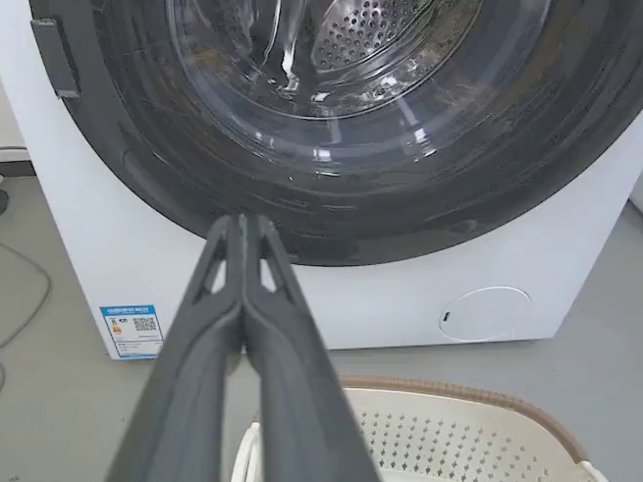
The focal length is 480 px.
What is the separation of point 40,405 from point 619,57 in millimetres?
753

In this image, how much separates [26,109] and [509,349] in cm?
67.2

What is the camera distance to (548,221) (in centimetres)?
55.3

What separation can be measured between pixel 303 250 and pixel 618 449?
0.460m

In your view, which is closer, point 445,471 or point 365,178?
point 365,178

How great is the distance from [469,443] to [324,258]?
0.245 meters

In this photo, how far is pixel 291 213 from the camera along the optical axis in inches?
18.24

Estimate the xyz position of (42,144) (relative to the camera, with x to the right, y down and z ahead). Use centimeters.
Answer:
(-26.1, -8.9, 41.2)

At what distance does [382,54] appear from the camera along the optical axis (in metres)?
0.449

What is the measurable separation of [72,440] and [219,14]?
545mm

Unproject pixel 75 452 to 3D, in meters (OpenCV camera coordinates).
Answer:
(-0.308, 0.266, 0.581)

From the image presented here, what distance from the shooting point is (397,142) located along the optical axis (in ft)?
1.590

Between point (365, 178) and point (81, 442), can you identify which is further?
point (81, 442)

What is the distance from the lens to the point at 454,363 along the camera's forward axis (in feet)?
2.299

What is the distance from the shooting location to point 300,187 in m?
0.459

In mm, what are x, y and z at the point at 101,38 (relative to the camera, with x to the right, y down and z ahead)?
(-168, -154, 336)

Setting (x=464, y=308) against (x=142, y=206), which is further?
(x=464, y=308)

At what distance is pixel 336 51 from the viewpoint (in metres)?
0.440

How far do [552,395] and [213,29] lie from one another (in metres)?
0.611

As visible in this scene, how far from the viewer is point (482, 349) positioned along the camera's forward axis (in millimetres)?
718

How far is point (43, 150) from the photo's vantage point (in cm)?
41.7
